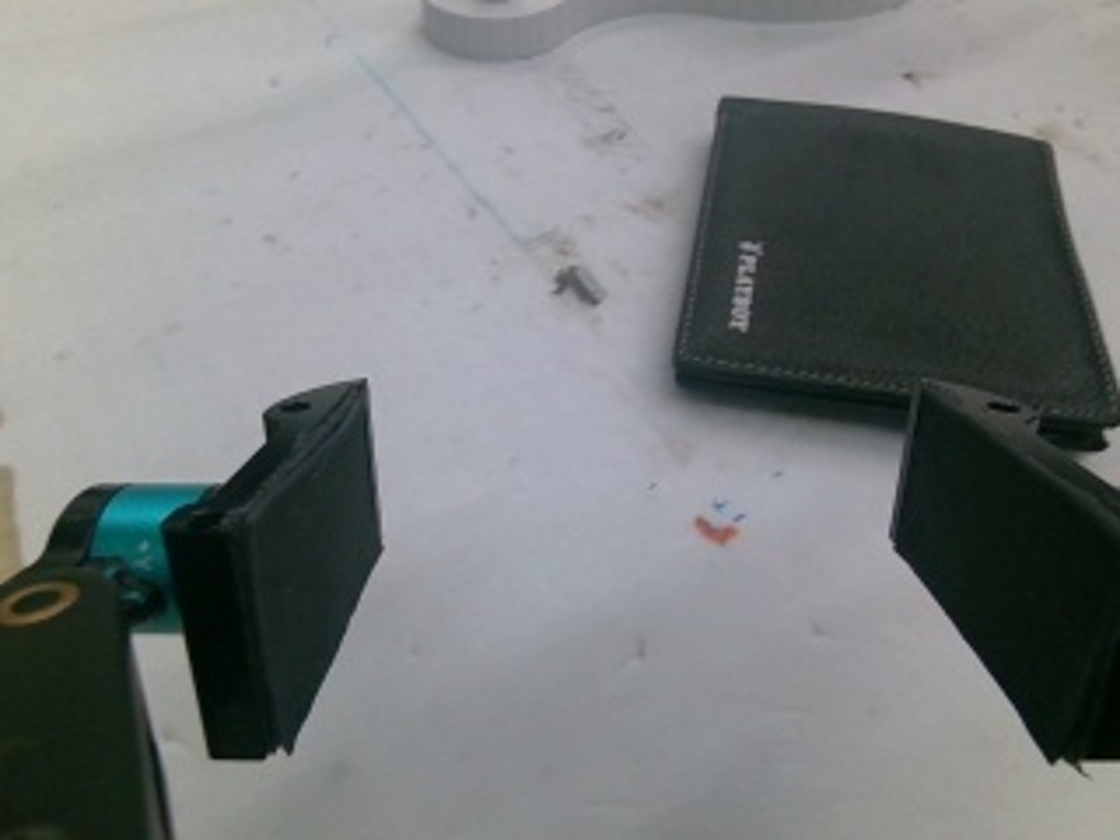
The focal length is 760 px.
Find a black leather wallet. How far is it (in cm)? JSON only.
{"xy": [887, 274], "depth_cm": 19.1}
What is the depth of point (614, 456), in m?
0.174
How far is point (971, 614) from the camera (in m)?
0.090
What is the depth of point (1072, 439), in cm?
17.1
